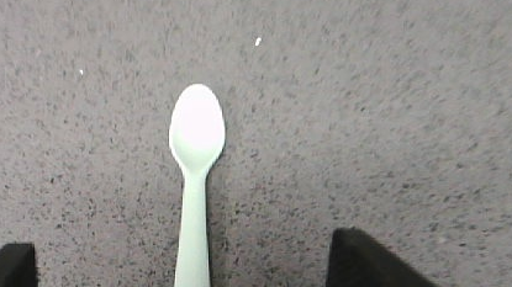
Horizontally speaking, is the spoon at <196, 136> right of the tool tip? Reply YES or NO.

YES

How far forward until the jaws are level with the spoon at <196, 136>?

Approx. 23.2 centimetres

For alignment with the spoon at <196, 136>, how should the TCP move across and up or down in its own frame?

1.4 centimetres right / 6.8 centimetres down

